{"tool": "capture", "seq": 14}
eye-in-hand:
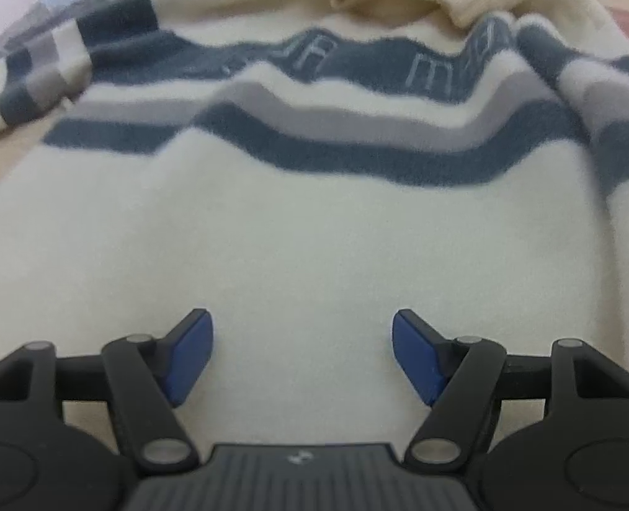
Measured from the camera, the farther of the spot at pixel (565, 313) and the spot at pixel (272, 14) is the spot at pixel (272, 14).
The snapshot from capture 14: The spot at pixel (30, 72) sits 39.4 cm from the camera.
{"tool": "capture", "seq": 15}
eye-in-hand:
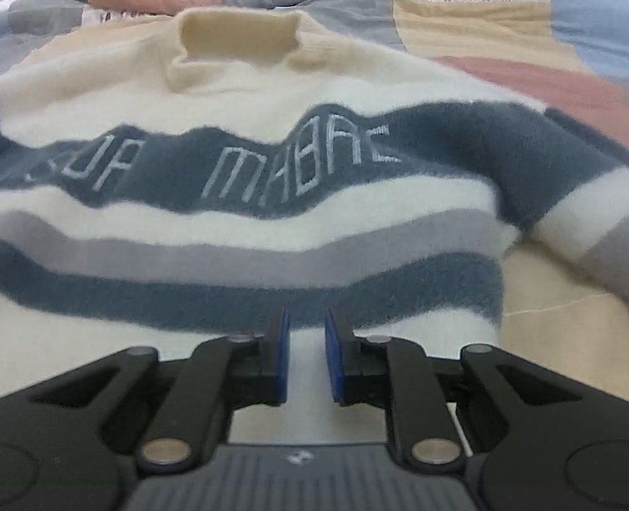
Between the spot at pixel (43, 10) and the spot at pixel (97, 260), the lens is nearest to the spot at pixel (97, 260).
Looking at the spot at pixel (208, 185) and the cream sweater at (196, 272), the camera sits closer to the cream sweater at (196, 272).
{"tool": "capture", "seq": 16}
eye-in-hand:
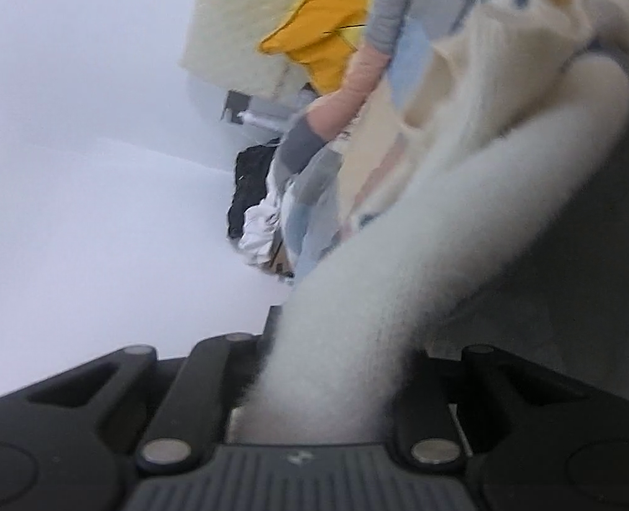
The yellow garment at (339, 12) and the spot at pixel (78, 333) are 119.9 cm apart.
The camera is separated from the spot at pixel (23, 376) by 111.6 cm.
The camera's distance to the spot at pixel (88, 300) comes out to 136.1 cm.
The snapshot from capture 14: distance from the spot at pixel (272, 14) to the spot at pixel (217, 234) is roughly 32.7 cm
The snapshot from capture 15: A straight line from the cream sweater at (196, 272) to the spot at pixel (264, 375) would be 14.1 cm long.
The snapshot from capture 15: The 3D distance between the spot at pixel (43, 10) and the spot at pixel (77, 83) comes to 40.3 cm.
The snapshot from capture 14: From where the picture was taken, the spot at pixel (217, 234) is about 21.5 cm away.
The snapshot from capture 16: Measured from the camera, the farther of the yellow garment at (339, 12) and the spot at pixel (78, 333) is the spot at pixel (78, 333).
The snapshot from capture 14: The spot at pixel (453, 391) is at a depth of 7.6 cm.
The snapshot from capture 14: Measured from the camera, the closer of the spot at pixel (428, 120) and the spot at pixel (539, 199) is the spot at pixel (539, 199).
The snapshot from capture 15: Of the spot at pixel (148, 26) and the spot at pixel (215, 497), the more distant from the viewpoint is the spot at pixel (148, 26).
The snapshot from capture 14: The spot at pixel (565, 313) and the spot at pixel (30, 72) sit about 50.9 cm from each other.
